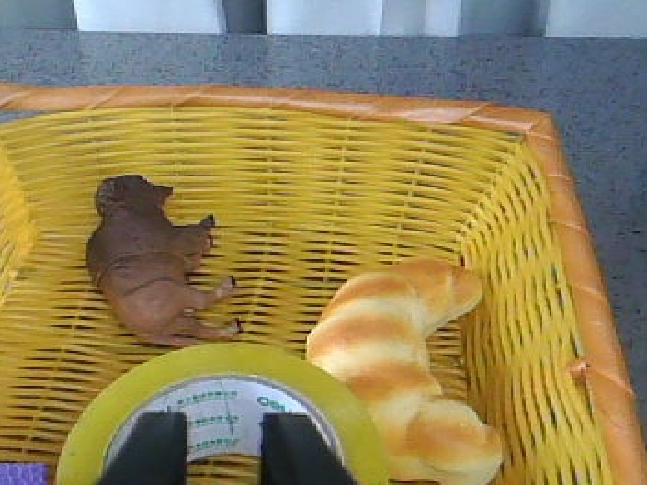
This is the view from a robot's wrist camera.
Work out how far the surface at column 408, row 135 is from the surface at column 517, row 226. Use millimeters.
69 mm
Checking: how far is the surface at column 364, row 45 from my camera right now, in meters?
0.609 m
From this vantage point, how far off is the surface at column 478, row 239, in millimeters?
444 mm
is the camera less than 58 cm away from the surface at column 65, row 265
Yep
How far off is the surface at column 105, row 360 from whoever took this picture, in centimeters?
39.3 cm
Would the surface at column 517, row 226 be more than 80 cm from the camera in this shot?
Nope
